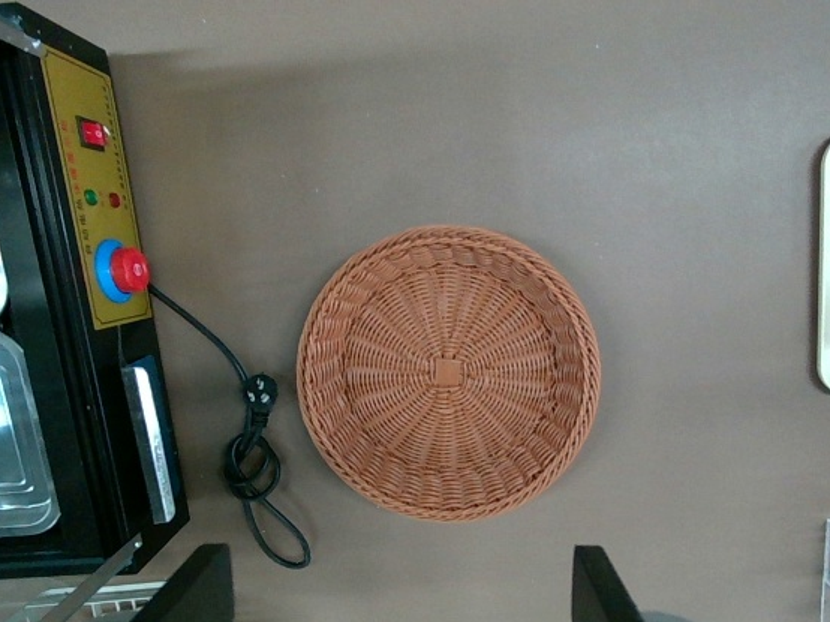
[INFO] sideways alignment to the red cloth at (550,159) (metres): not in view
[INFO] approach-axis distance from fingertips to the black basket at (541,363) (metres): no black basket visible
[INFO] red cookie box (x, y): not found
[INFO] round reddish-brown wicker basket position in the image: (447,370)
